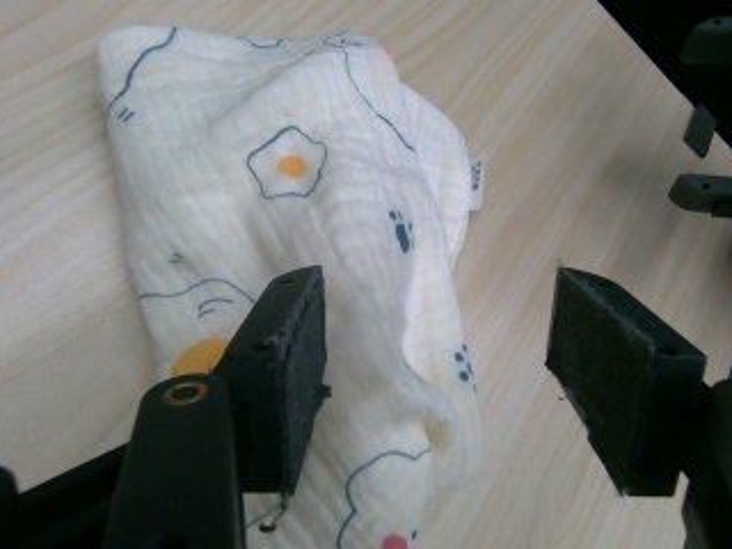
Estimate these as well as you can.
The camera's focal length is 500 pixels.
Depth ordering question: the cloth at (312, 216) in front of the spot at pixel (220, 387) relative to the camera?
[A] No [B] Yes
A
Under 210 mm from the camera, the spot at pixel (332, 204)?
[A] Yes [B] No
A
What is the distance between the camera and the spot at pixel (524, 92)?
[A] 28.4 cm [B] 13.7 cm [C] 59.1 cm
A
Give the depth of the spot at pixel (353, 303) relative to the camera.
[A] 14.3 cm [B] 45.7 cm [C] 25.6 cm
A
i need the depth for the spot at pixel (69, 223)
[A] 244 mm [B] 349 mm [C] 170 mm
C
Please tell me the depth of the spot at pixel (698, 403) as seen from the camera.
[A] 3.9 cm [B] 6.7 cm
B
